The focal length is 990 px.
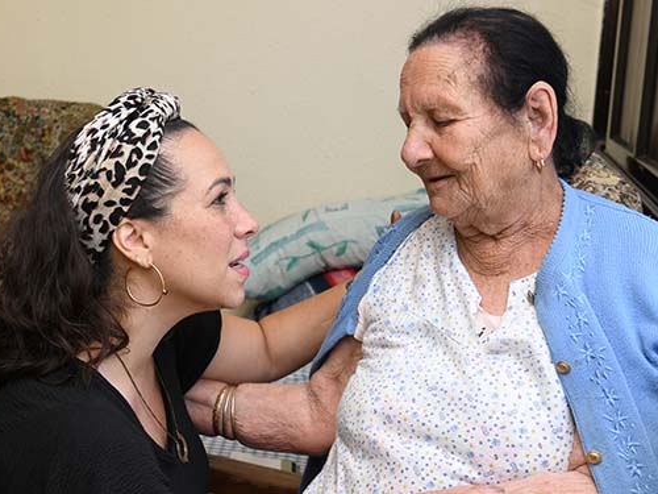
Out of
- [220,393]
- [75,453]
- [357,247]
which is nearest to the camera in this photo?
[75,453]

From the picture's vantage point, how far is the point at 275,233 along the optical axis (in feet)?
10.1

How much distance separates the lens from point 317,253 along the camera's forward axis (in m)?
2.94

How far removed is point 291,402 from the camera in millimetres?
1729

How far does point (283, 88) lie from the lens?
334 cm

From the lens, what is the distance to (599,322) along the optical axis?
1379 mm

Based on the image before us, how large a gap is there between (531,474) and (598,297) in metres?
0.26

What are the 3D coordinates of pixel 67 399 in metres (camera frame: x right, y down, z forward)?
(-0.35, 0.21, 1.32)

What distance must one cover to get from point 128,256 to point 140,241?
27mm

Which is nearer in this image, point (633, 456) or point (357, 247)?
point (633, 456)

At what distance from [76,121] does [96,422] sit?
210 cm

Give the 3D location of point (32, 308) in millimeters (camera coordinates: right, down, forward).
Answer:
(-416, 87, 1376)

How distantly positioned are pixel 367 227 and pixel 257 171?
628mm

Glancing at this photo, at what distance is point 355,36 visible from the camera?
10.6 feet

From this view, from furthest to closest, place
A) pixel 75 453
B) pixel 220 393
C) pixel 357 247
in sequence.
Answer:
pixel 357 247 → pixel 220 393 → pixel 75 453

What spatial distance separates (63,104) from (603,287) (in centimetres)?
233

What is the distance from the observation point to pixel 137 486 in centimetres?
126

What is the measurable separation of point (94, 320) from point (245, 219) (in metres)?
0.28

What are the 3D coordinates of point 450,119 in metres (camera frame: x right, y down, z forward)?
(0.18, -0.18, 1.44)

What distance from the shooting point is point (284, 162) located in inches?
134

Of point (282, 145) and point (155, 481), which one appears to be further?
point (282, 145)

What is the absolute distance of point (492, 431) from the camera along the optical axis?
4.53ft
